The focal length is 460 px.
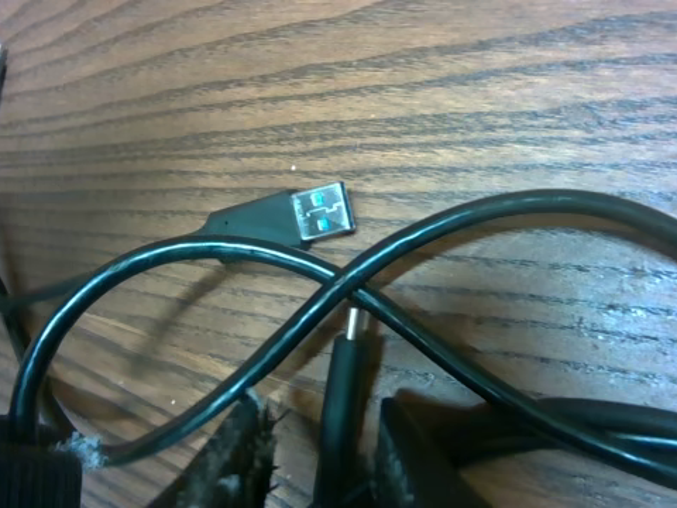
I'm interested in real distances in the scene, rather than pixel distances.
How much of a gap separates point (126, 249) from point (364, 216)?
76mm

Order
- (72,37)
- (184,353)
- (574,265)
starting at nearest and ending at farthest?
(574,265), (184,353), (72,37)

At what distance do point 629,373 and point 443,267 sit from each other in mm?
42

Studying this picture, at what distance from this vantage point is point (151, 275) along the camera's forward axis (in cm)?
13.3

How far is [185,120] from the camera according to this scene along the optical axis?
141 millimetres

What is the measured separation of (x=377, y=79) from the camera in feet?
0.402

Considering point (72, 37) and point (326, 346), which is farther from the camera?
point (72, 37)

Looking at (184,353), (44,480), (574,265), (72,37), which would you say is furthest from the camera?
(72,37)

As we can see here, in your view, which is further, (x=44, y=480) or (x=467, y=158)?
(x=467, y=158)

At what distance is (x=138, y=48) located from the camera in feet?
0.509

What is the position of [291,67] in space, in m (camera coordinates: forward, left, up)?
(0.133, 0.014, 0.054)

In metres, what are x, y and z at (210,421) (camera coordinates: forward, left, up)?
(0.116, 0.033, -0.043)

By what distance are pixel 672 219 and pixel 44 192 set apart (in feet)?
0.593

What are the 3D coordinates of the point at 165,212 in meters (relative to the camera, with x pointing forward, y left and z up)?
(0.136, 0.052, 0.013)

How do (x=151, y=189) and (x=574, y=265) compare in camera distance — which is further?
(x=151, y=189)

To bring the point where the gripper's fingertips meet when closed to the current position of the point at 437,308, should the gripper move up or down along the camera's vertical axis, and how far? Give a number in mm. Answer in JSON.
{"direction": "up", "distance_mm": 22}

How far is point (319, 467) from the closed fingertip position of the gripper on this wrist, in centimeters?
1.4

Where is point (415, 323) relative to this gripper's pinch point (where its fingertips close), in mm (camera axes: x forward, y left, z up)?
(6, -19, 19)

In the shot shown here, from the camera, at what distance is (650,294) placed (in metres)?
0.092

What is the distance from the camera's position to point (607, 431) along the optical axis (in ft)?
0.289

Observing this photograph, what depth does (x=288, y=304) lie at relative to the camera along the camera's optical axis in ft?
0.384

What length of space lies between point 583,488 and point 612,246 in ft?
0.160

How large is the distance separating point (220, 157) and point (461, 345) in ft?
0.279

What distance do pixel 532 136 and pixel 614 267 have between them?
0.034 meters

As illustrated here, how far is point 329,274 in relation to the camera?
108 mm

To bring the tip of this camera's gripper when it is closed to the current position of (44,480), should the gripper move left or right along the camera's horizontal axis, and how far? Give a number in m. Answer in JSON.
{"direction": "left", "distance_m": 0.049}

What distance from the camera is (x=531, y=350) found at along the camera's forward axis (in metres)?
0.097
